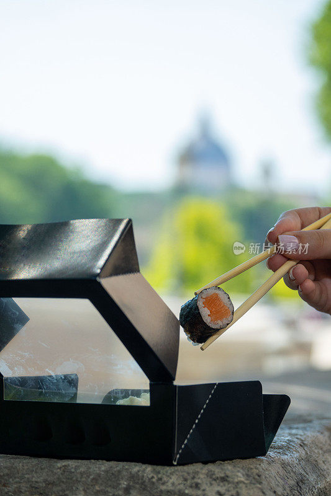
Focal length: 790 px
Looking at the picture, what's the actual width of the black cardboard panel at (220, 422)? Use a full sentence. The black cardboard panel at (220, 422) is roughly 2.0 in across.
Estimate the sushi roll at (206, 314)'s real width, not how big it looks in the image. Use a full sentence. Width-wise, the sushi roll at (206, 314) comes in at 0.9 in.
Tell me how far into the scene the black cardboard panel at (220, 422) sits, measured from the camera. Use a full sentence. The camera's distance to the black cardboard panel at (220, 422) comes out to 17.6 in.
